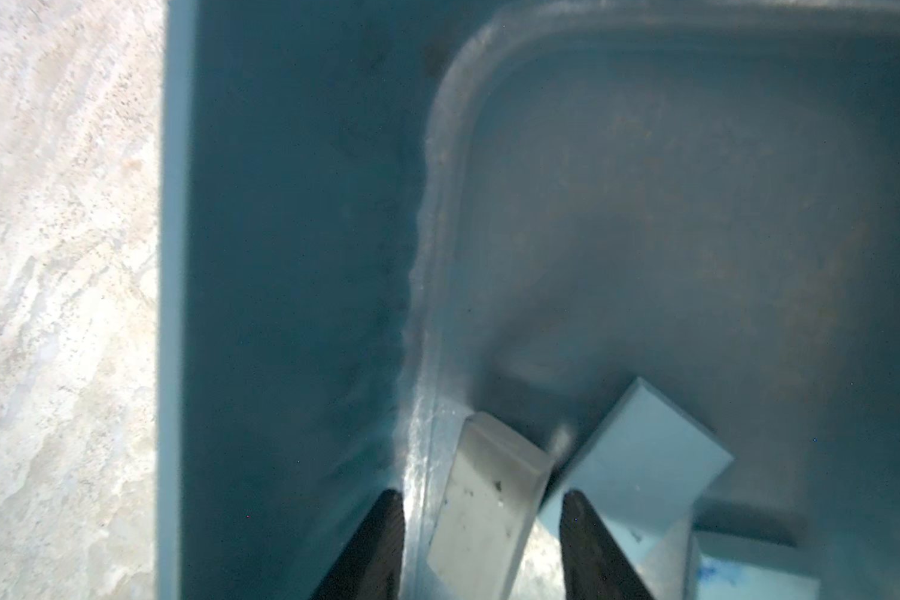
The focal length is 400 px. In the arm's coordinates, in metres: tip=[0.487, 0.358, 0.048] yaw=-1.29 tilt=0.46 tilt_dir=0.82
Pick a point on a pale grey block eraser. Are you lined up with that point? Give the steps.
Pale grey block eraser: pixel (490, 509)
Spot straight below the gripper: (498, 487)
Gap right in the image ≈ -0.002 m
Gap up in the image ≈ -0.007 m
Image right, in the arm's axes = (cos(yaw), sin(yaw)) = (cos(-1.29), sin(-1.29)) = (0.277, -0.961)
Image up, in the arm's axes = (-sin(yaw), cos(yaw)) = (0.961, 0.277)
Move = gap right * image right + gap up * image up = -0.002 * (0.277, -0.961) + (-0.007) * (0.961, 0.277) = (-0.007, 0.000) m
Target = tip + move = (0.487, 0.358) + (-0.007, 0.000) = (0.480, 0.358) m
Length of the move = sqrt((-0.007)^2 + 0.000^2) = 0.007 m
Lined up (within 0.02 m)? 0.007 < 0.02, so yes
